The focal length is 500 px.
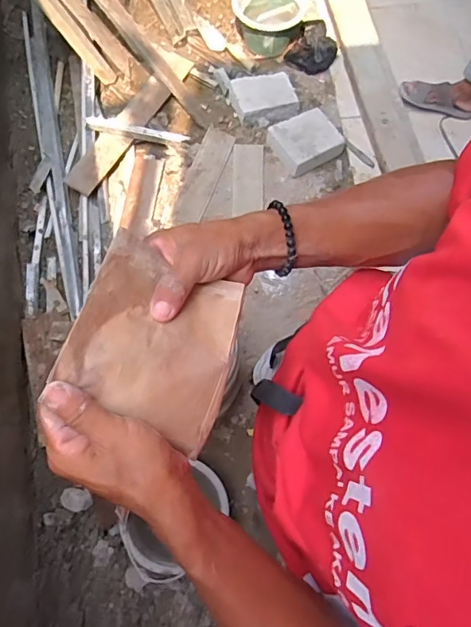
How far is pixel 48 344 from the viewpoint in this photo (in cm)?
138.7

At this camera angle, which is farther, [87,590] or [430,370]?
[87,590]

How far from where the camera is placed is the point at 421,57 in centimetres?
165.8

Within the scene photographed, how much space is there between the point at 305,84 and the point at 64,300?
105.2 centimetres

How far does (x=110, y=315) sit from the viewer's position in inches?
14.54

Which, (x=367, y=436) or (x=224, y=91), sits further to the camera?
(x=224, y=91)

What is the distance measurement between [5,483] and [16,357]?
339mm

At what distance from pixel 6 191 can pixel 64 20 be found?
0.528 metres

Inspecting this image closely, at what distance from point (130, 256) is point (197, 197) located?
119.8 centimetres

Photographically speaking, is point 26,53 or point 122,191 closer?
point 122,191

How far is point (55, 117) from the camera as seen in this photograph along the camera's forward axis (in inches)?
63.93

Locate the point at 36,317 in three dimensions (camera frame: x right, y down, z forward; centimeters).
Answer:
(-56.8, 1.1, 142.0)

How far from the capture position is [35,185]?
4.813 feet

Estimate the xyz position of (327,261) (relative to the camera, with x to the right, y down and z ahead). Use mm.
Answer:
(83, -48, 457)

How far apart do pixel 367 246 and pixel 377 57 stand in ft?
4.759

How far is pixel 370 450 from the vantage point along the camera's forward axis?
30.6cm

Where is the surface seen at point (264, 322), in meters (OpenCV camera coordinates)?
(0.083, 0.025, 1.447)

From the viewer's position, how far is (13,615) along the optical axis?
104.8 cm

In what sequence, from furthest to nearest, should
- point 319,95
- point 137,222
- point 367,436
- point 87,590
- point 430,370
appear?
point 319,95 > point 137,222 > point 87,590 > point 367,436 > point 430,370

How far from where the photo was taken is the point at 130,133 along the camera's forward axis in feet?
5.062

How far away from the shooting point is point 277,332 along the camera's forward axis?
1.459m

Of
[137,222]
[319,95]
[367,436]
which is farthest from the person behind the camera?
[319,95]

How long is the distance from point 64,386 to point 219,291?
0.481 ft
